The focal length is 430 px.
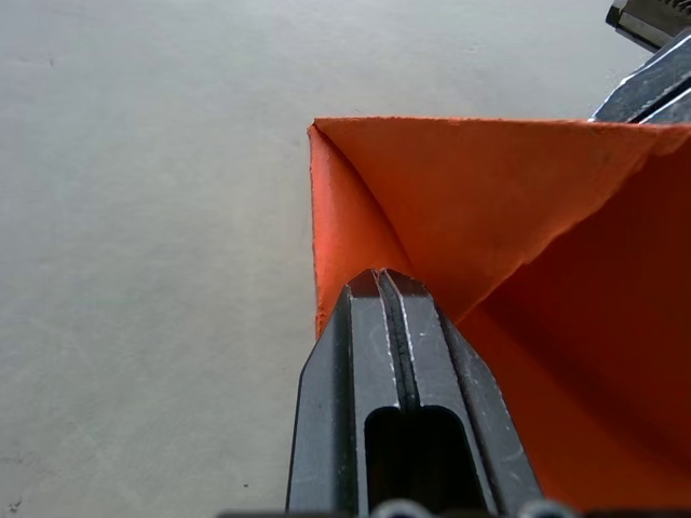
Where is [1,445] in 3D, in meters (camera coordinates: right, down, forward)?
(-0.061, 0.034, 0.075)

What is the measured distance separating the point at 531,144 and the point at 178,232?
83mm

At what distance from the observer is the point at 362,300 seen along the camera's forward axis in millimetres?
73

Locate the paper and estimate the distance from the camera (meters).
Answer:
(474, 216), 0.079 meters

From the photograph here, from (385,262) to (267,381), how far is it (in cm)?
3.8

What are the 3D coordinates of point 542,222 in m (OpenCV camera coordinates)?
(0.033, -0.006, 0.071)

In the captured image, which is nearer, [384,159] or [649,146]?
[649,146]

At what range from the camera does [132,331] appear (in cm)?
9.1

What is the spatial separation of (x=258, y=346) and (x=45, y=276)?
49 mm

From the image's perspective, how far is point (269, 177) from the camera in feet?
0.402

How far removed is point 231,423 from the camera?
8.7 centimetres

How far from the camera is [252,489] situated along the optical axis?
81mm

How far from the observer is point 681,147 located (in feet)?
0.203

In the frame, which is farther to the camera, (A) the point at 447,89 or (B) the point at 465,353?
(A) the point at 447,89

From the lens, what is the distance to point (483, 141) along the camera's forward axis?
71 mm

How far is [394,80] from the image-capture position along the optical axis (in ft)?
0.557

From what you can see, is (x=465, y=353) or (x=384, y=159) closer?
(x=465, y=353)

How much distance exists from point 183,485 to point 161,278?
0.045m
